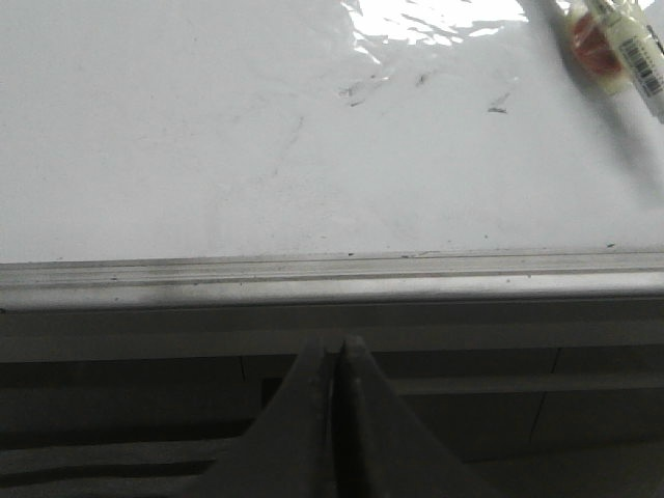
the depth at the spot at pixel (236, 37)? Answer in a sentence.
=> Along the camera's viewing axis, the spot at pixel (236, 37) is 21.7 cm out.
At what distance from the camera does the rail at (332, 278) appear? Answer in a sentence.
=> The rail at (332, 278) lies at roughly 20.4 cm from the camera.
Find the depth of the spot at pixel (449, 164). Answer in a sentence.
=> The spot at pixel (449, 164) sits 21.0 cm from the camera.
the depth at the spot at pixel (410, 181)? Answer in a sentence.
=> The spot at pixel (410, 181) appears at a camera distance of 20.9 cm.
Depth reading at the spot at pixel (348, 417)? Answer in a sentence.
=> From the lens, the spot at pixel (348, 417) is about 8.7 cm away.
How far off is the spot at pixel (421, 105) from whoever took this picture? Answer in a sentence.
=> From the look of it, the spot at pixel (421, 105) is 21.3 cm from the camera.
